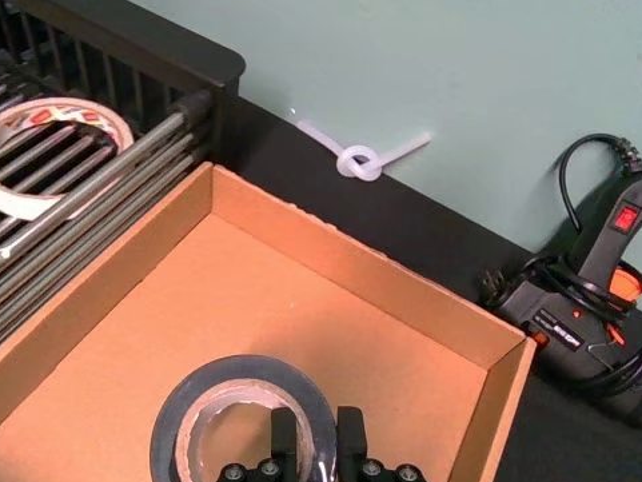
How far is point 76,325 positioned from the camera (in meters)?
0.250

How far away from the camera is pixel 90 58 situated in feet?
1.053

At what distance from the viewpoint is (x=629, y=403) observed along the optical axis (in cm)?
26.8

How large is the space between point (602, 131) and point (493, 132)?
5.7 centimetres

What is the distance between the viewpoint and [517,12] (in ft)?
0.873

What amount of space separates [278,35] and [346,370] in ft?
0.736

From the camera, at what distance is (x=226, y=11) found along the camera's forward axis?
0.368 m

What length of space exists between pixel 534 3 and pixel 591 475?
0.767 ft

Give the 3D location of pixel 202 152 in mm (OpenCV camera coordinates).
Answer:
(-67, -50, 297)

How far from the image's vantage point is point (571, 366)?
0.896 feet

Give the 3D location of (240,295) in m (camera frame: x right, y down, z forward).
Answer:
(-0.045, 0.031, 0.294)

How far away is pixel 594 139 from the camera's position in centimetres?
28.1

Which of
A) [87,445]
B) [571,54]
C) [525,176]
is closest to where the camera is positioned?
[87,445]

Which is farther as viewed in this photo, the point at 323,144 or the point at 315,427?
the point at 323,144

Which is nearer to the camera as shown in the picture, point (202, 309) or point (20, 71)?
point (202, 309)

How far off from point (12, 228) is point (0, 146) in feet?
0.210

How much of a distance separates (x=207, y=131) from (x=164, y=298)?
0.311 feet

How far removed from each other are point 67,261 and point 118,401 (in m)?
0.071

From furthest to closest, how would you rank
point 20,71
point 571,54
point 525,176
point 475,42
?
1. point 20,71
2. point 525,176
3. point 475,42
4. point 571,54

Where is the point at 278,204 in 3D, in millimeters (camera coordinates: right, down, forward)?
(-24, -20, 293)

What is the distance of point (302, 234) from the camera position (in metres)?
0.299

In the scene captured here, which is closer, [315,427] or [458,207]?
[315,427]

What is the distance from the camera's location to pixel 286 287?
30.3 cm
